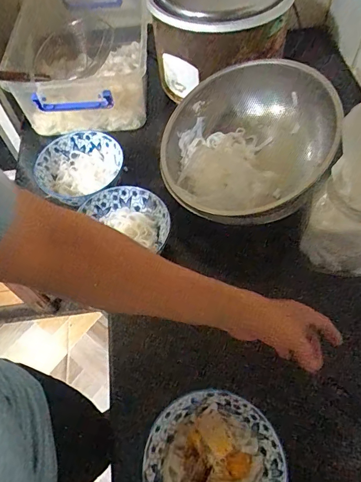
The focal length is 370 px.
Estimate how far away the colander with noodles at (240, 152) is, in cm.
64.6
